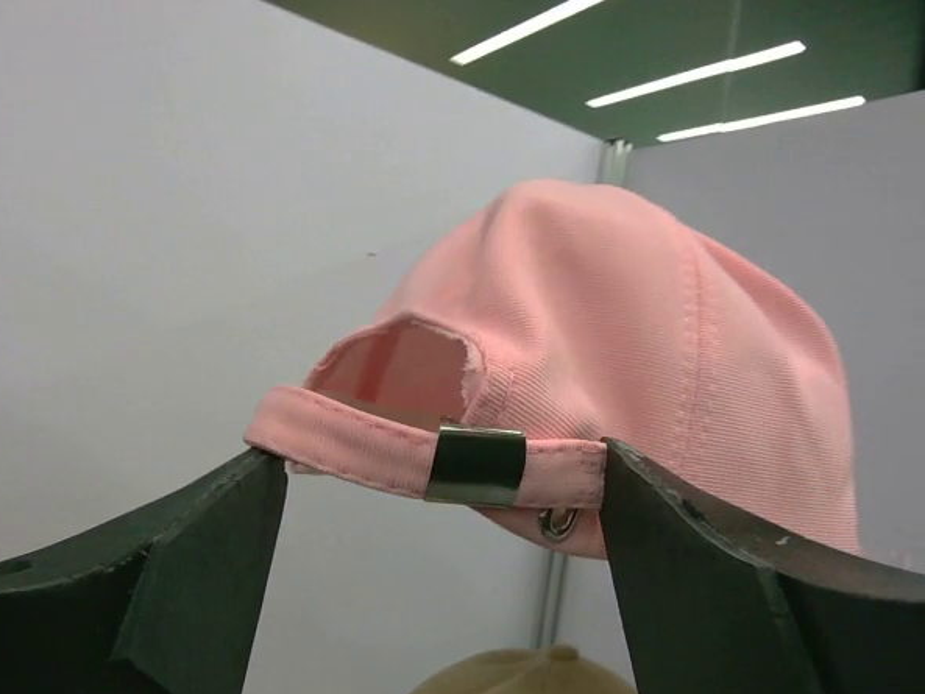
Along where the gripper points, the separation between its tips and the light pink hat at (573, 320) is 33 millimeters.
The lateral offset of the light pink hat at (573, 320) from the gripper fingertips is 35 millimeters right.
